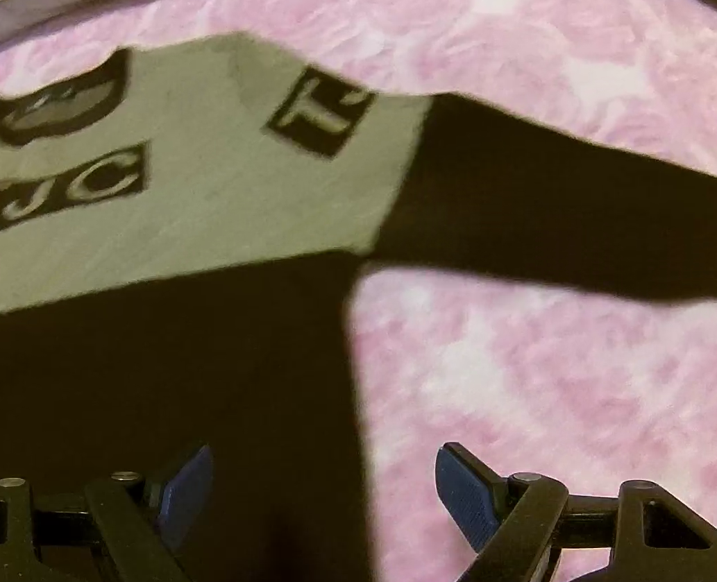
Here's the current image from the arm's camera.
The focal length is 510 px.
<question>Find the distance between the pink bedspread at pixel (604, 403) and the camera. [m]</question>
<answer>About 0.230 metres.</answer>
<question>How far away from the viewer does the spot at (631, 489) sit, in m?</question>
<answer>About 0.086 metres.</answer>
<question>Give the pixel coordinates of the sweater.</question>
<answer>(97, 361)</answer>
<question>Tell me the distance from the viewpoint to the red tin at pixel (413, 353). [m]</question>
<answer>This image doesn't seem to have a red tin in it.</answer>
